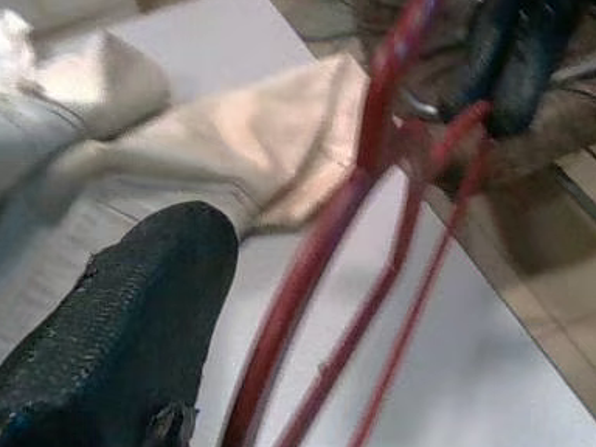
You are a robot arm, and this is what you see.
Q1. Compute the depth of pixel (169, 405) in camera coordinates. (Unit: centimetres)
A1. 7.9 centimetres.

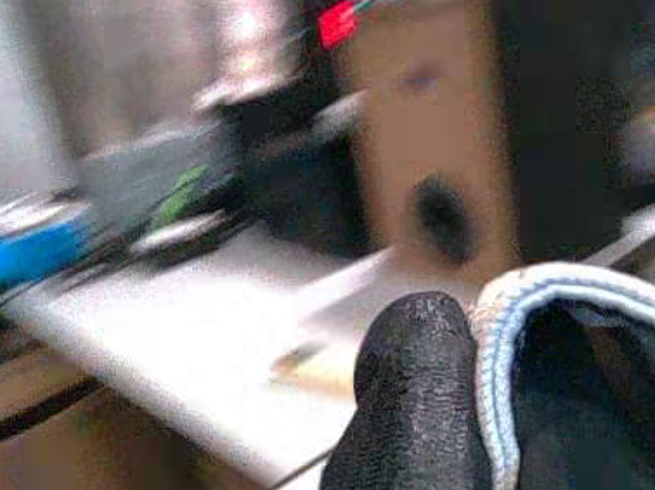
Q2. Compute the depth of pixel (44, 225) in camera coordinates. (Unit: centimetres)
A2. 124.2 centimetres.

